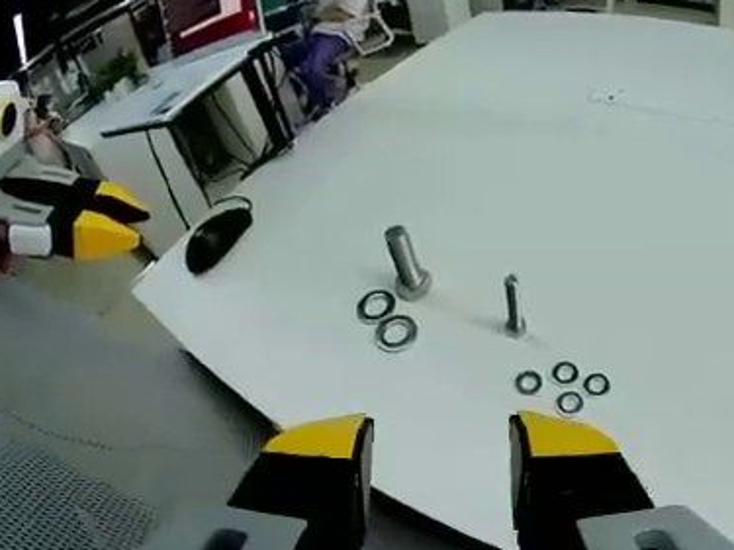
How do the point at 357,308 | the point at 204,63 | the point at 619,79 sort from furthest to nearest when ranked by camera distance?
the point at 204,63 → the point at 619,79 → the point at 357,308

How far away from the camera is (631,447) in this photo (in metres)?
0.210

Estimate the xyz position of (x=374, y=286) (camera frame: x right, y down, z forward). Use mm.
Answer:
(7, 11, 388)

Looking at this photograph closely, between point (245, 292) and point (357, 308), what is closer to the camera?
point (357, 308)

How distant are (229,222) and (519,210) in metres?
0.361

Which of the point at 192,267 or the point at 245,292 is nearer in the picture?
the point at 245,292

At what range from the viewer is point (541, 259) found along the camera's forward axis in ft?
1.125

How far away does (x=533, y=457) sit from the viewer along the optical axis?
8.5 centimetres

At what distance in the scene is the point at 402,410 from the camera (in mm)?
291

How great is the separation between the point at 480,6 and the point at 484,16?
3105 mm

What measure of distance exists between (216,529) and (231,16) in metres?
0.799

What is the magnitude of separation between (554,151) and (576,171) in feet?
0.161

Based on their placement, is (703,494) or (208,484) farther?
(208,484)

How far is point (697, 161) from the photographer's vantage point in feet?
1.157

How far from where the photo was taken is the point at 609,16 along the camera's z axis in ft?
2.583

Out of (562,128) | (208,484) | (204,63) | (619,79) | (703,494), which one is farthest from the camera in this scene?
(204,63)

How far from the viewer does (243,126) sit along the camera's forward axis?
2294mm

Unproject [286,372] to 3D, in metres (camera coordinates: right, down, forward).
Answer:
(-0.071, 0.085, 0.350)

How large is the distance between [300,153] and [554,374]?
52.2cm

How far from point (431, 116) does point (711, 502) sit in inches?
23.75

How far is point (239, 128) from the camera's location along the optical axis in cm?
231.7

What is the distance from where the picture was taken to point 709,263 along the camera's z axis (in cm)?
26.9

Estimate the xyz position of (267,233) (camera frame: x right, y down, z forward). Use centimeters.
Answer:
(-12.6, -5.0, 51.0)
